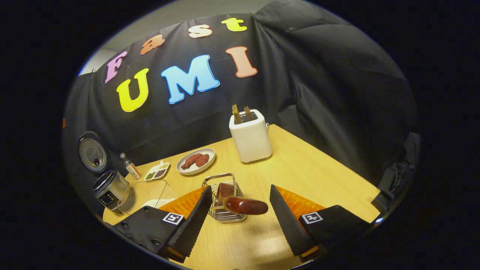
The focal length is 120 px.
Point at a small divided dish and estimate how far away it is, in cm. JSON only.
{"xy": [157, 171], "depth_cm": 51.0}
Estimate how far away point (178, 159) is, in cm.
61.7
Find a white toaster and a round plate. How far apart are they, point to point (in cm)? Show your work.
White toaster: pixel (250, 137), depth: about 37.2 cm
Round plate: pixel (196, 161), depth: about 51.8 cm
Difference across the image: about 26.5 cm
Depth difference = 51.8 - 37.2 = 14.6 cm
Straight-line distance = sqrt(difference across the image^2 + depth difference^2) = sqrt(26.5^2 + 14.6^2) = 30.3 cm
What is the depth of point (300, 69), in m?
0.620
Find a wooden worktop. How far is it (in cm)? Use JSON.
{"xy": [307, 168], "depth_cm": 29.6}
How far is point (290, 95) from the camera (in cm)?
75.6
